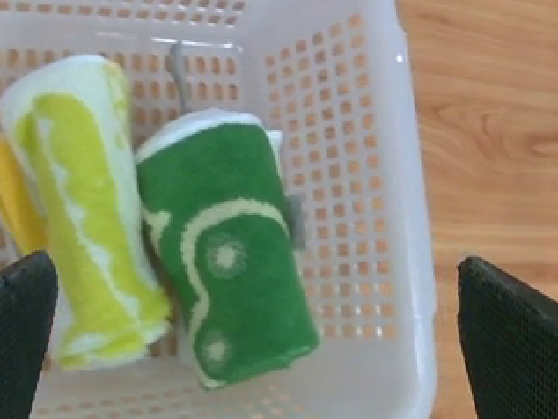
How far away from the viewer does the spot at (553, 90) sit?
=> approximately 51.9cm
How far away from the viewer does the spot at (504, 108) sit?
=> approximately 49.7cm
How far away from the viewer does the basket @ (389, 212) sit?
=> approximately 32.9cm
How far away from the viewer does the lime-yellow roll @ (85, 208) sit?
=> approximately 29.7cm
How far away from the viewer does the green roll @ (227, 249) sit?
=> approximately 31.7cm
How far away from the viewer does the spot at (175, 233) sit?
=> approximately 32.9cm
